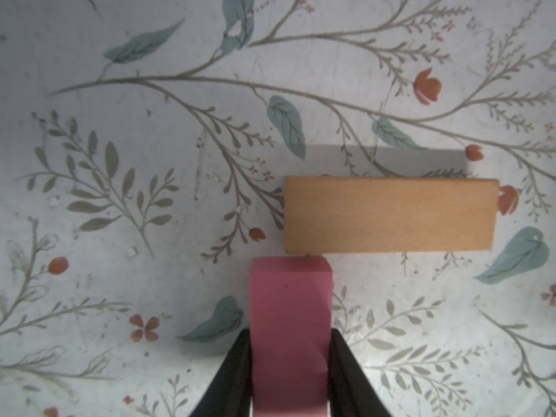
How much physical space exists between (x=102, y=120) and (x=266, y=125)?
57 mm

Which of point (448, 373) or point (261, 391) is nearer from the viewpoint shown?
point (261, 391)

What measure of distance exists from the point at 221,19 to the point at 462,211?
0.103 meters

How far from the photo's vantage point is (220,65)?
8.2 cm

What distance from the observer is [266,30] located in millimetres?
81

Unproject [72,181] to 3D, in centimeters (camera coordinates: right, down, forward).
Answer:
(-7.3, -0.9, 8.7)

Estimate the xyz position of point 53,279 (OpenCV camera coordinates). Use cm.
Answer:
(-8.4, 2.5, 9.2)

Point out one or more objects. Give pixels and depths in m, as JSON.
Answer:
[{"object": "pink block", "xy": [288, 300], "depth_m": 0.079}, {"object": "tan block", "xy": [390, 214], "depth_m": 0.078}]

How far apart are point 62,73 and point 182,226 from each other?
62 millimetres

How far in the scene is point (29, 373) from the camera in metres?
0.097

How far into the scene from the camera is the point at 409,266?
0.095 meters

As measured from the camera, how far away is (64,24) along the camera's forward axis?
8.0cm

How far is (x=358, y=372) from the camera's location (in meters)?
0.070

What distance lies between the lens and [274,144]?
0.285 feet

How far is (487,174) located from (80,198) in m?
0.156

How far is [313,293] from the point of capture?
0.258ft

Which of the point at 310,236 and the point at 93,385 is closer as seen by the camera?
the point at 310,236
